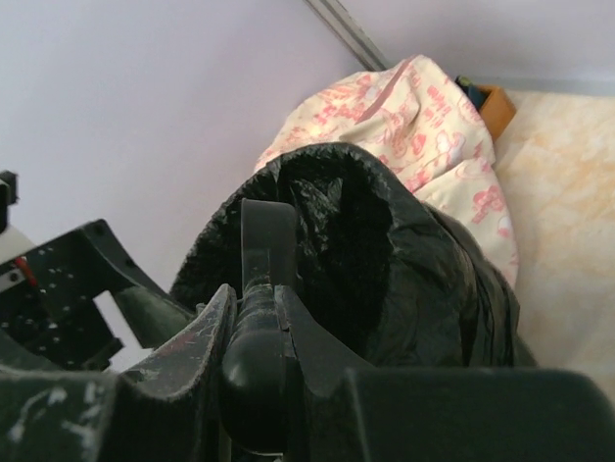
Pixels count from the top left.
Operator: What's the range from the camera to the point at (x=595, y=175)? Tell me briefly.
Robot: About 44.9 centimeters.
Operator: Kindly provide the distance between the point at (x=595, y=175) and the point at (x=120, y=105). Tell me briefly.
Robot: It comes to 63.1 centimeters.
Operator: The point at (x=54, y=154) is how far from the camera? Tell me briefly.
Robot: Roughly 62.2 centimeters.
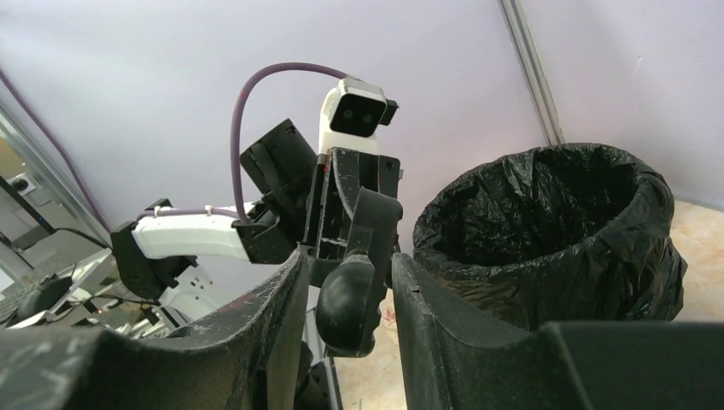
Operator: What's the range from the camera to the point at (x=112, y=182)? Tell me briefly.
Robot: About 76.8 centimeters.
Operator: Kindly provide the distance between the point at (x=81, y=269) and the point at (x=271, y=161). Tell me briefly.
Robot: It comes to 64.2 centimeters.
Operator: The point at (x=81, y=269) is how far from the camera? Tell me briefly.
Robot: Roughly 75.2 centimeters.
